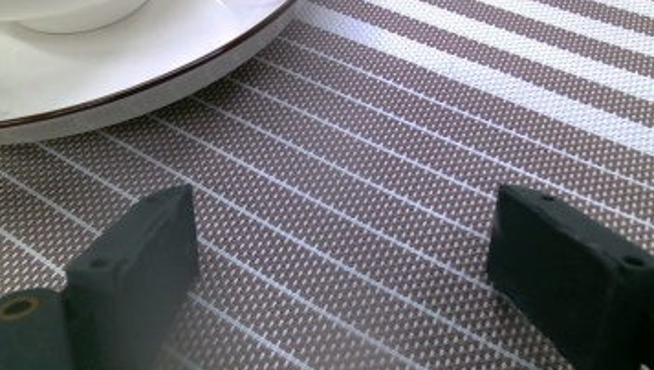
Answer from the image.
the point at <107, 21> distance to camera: 0.13 m
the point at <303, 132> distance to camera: 0.12 m
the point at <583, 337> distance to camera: 0.07 m
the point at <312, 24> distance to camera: 0.15 m
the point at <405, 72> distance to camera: 0.14 m
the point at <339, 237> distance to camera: 0.11 m
